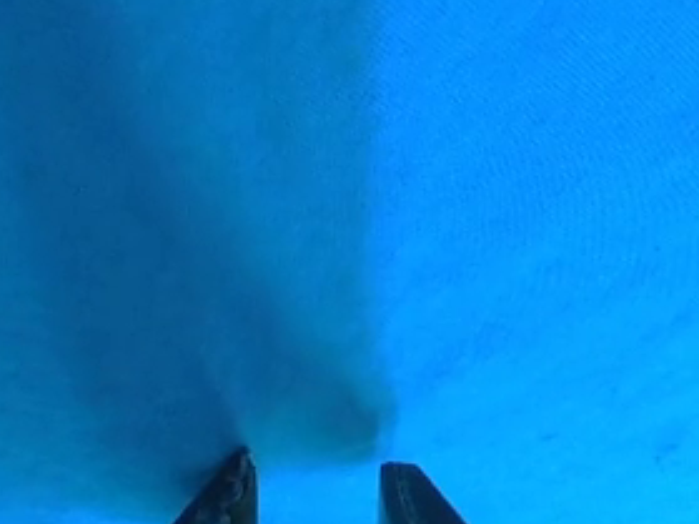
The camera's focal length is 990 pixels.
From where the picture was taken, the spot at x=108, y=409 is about 13.4 cm away.
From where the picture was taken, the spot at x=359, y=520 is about 17.1 cm away.
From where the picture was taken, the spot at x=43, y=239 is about 11.3 cm away.
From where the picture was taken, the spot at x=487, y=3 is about 11.3 cm away.
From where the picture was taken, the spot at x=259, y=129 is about 11.4 cm away.
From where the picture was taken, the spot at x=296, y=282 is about 13.1 cm away.
